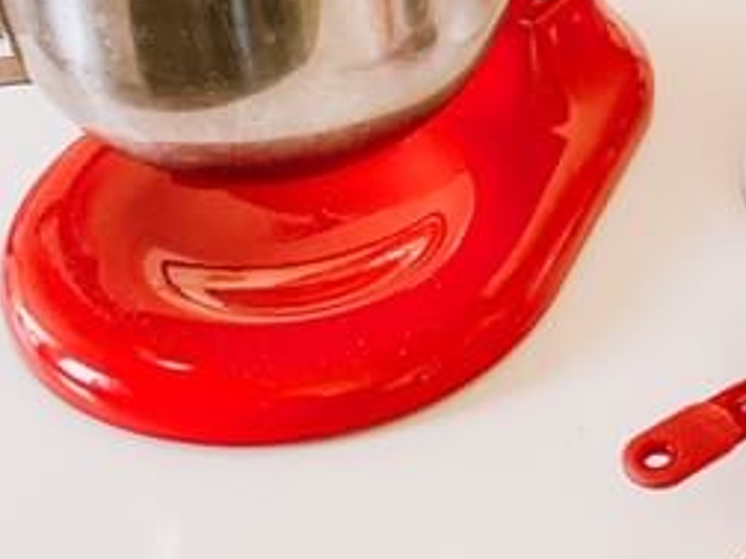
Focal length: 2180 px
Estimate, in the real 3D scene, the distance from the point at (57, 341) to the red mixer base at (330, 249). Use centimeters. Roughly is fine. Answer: 11 cm
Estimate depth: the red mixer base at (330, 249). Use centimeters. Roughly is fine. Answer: 87 cm
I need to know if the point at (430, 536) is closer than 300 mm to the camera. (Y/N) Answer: N
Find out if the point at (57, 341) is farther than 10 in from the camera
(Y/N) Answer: Y
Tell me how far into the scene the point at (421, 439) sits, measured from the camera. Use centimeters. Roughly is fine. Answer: 84 cm
